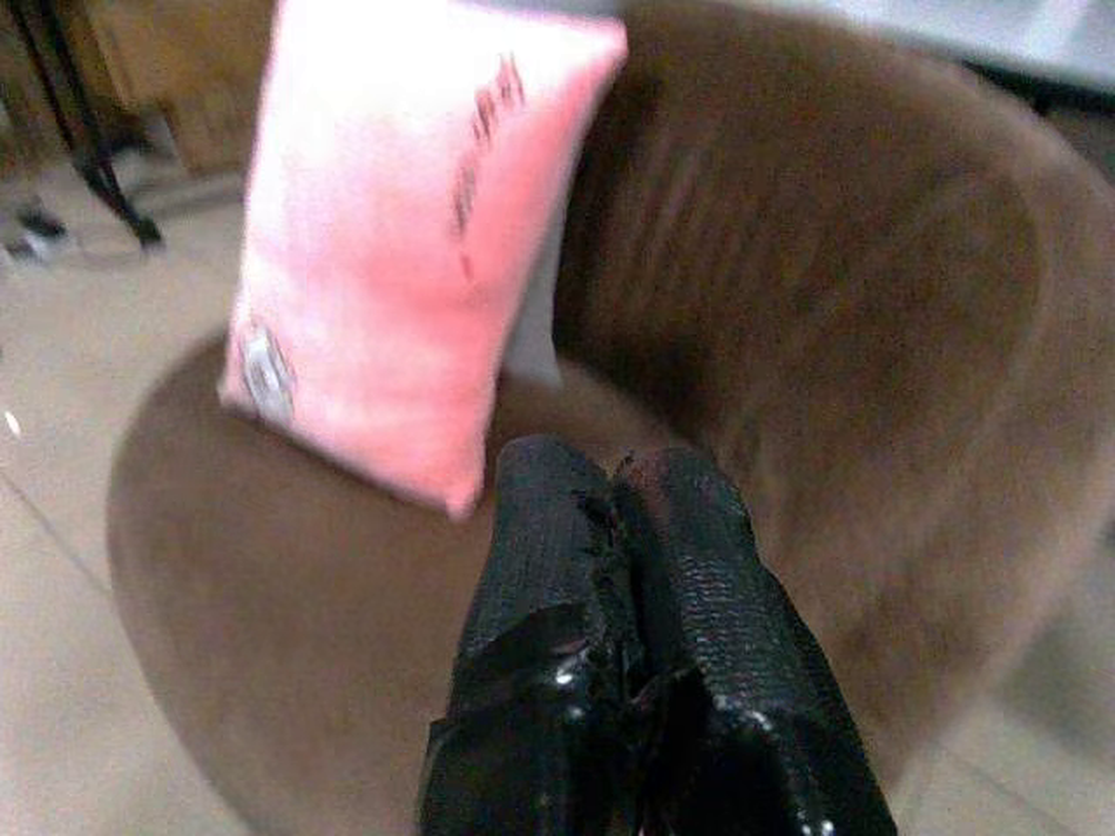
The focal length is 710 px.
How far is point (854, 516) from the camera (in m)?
0.422
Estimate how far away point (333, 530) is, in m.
0.572
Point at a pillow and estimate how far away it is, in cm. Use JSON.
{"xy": [424, 122], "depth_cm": 48.1}
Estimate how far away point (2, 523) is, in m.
1.030
